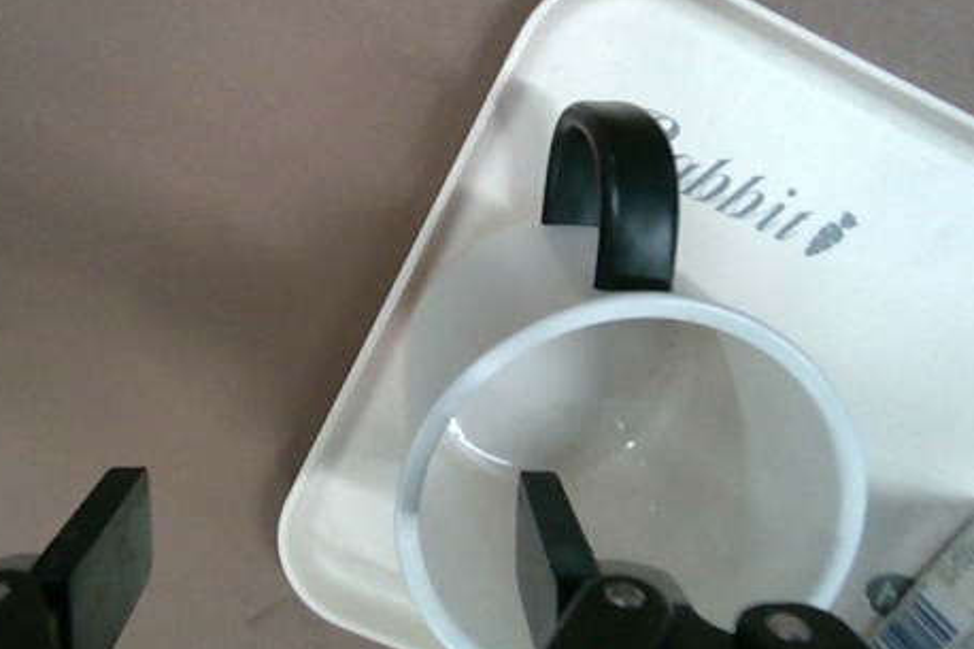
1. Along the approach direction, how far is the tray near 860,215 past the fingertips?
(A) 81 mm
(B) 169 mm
A
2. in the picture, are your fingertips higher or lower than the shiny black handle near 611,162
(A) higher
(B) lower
B
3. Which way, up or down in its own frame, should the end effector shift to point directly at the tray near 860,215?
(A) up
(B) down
A
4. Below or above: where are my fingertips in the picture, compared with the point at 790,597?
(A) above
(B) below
A
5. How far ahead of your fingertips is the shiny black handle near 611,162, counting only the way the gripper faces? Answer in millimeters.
5 mm.
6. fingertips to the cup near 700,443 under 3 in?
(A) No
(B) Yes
A
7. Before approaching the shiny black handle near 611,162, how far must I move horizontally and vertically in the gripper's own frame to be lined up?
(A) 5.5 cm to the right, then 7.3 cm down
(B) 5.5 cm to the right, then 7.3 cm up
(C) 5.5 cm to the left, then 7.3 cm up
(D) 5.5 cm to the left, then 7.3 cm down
B
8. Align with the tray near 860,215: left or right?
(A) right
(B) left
A
